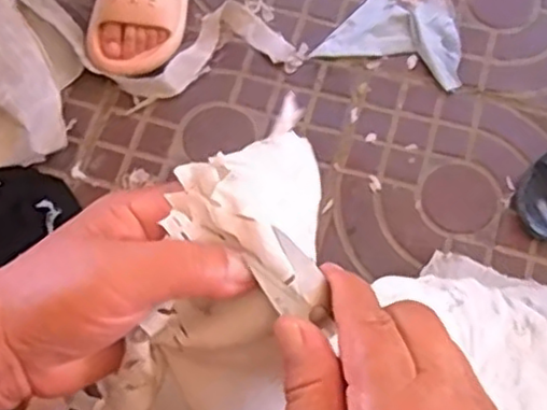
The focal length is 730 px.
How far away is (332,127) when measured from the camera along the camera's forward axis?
37.11 inches

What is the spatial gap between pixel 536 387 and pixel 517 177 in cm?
37.5

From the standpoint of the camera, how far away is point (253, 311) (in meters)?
0.316

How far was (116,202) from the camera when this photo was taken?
320 mm

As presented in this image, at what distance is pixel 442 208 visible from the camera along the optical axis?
2.935ft

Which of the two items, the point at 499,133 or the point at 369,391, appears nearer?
the point at 369,391

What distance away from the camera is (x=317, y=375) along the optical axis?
286 mm

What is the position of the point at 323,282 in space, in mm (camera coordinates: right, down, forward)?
(22, 34, 317)

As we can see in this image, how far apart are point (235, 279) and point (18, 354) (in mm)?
94

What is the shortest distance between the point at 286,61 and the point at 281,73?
0.062 ft

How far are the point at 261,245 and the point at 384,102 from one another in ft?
2.246

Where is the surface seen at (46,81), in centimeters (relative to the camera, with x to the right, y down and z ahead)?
(-27.0, -14.8, 87.8)

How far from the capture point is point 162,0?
3.103 ft

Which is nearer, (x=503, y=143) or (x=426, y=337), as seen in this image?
(x=426, y=337)

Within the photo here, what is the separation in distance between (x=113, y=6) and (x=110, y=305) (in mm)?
725

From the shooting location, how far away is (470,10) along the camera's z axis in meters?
1.009

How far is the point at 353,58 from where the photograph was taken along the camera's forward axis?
99.1cm

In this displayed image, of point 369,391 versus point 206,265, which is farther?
point 206,265

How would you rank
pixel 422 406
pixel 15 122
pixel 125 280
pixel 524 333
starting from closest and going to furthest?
pixel 422 406 → pixel 125 280 → pixel 524 333 → pixel 15 122

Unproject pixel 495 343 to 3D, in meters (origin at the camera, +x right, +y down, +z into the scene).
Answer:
(0.169, 0.105, 0.546)

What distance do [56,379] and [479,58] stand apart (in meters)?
0.801

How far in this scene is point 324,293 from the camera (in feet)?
1.040

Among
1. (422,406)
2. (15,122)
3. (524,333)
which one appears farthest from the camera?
(15,122)
